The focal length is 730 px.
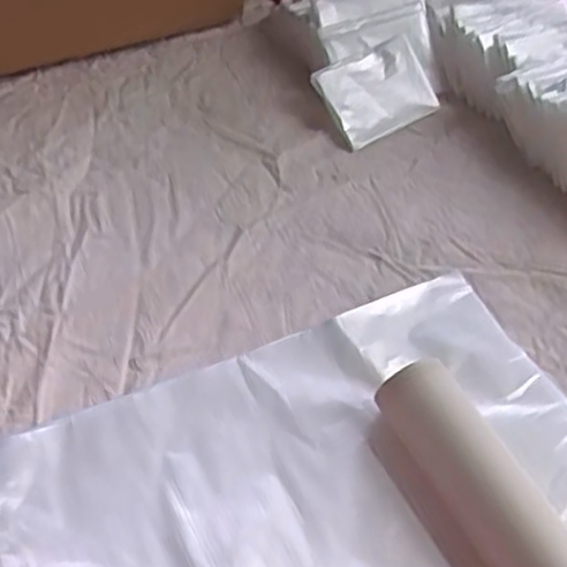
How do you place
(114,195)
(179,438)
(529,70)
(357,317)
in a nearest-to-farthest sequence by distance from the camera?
1. (179,438)
2. (357,317)
3. (114,195)
4. (529,70)

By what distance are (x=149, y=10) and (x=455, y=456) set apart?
0.46 metres

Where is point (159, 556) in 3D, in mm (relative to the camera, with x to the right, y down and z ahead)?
(-60, 133, 344)

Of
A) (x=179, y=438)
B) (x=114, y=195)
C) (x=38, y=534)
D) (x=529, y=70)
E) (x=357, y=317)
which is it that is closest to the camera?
(x=38, y=534)

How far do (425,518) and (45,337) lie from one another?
0.766ft

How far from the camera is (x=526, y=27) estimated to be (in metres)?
0.60

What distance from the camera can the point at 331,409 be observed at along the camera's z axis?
16.23 inches

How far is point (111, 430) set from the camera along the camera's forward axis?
38.3 cm

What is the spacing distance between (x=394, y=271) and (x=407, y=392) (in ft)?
0.41

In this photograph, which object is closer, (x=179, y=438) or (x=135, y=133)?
(x=179, y=438)

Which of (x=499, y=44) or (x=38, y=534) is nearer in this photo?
(x=38, y=534)

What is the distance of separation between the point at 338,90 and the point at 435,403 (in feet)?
0.89

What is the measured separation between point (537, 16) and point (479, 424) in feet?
1.21

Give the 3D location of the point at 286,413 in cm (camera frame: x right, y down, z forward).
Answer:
(0.0, 7.2, 40.9)

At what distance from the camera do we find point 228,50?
62.7 centimetres

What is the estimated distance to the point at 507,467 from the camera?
14.78 inches

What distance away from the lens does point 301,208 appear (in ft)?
1.69

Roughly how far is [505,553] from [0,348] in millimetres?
290

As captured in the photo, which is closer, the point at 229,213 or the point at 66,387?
the point at 66,387

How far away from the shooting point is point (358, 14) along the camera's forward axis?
0.60 meters

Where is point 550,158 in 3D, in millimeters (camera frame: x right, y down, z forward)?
(179, -84, 560)

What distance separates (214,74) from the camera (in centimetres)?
61.0

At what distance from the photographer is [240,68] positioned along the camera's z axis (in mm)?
614
